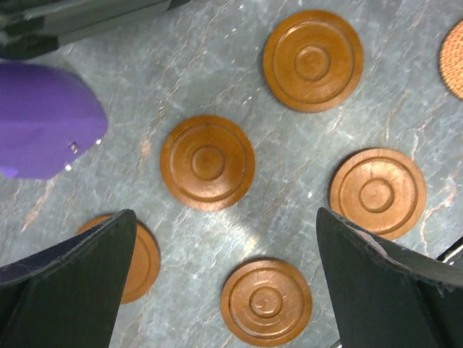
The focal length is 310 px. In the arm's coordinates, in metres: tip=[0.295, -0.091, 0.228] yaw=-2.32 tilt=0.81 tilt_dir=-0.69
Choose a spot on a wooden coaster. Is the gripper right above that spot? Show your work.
Wooden coaster: at (314, 58)
Going straight down, the gripper lands at: (237, 177)
Error right in the image ≈ 0.085 m
Error up in the image ≈ 0.131 m
Image right, in the arm's axes = (cos(yaw), sin(yaw)) = (cos(-2.32), sin(-2.32)) = (-0.681, -0.732)
Image up, in the arm's axes = (-sin(yaw), cos(yaw)) = (0.732, -0.681)
Move = error right × image right + error up × image up = 0.085 × (-0.681, -0.732) + 0.131 × (0.732, -0.681) = (0.038, -0.151) m
New position = tip + move = (0.295, -0.091) + (0.038, -0.151) = (0.333, -0.242) m
Length of the move = √(0.038² + (-0.151)²) = 0.156 m
Lined up (within 0.02 m)? 0.156 ≥ 0.02, so no
